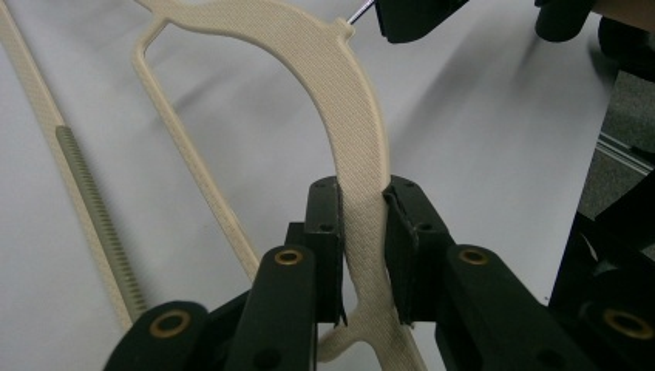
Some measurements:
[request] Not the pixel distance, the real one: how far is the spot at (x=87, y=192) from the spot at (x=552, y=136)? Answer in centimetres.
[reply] 25.4 centimetres
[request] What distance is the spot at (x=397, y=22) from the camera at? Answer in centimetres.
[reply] 12.3 centimetres
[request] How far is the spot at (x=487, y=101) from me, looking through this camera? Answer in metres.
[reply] 0.212 metres
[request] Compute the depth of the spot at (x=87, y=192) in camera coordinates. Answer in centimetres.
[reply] 15.0 centimetres
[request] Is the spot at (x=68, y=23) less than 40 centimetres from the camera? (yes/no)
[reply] Yes
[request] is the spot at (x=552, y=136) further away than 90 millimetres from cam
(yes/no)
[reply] Yes
